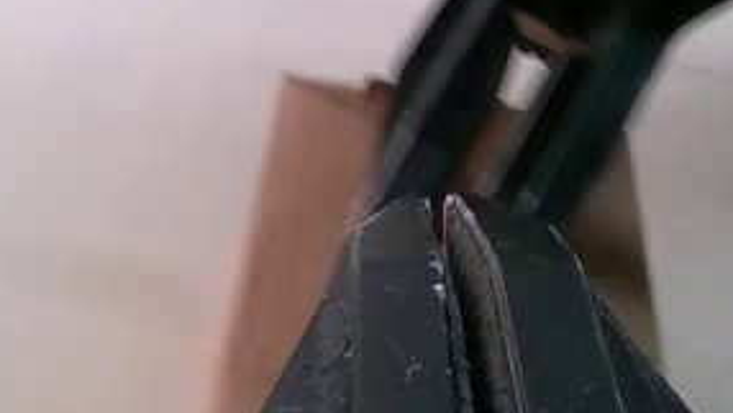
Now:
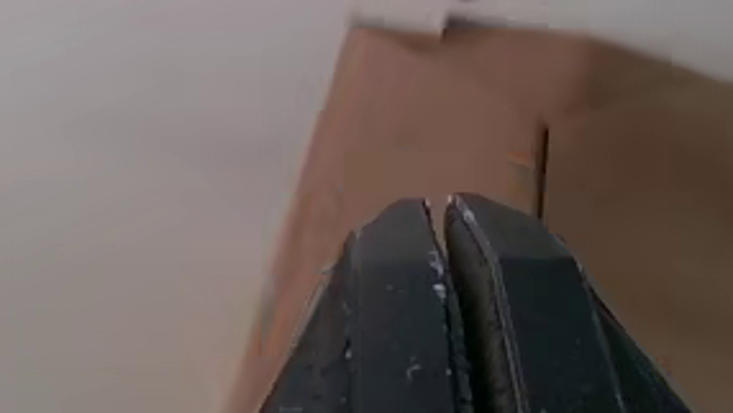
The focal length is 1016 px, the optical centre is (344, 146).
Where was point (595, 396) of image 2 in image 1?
on the gripper
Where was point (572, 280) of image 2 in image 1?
on the gripper
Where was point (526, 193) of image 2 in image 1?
hidden
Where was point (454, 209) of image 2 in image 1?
on the gripper
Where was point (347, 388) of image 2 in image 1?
on the gripper
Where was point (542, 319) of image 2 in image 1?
on the gripper
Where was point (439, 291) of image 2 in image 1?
on the gripper
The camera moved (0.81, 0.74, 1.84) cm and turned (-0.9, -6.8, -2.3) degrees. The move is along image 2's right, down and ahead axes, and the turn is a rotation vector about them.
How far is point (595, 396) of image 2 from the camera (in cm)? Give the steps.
In image 1: it moves with the camera, so can't triangulate
Depth by eye: about 6.4 cm
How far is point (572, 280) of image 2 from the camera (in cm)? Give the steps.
In image 1: it moves with the camera, so can't triangulate
Depth by eye: about 7.4 cm
